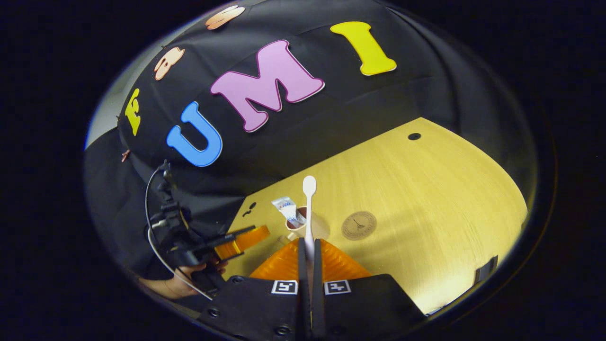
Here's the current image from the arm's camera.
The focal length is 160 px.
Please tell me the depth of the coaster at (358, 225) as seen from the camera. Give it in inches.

I'd estimate 13.6in.

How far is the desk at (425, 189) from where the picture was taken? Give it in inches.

The depth is 11.4in.

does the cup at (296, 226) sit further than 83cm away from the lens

Nope.

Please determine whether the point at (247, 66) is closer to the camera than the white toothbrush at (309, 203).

Nope.

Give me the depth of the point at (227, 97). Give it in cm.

Roughly 45.8cm from the viewpoint.

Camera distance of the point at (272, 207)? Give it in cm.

Estimated at 65.6cm.

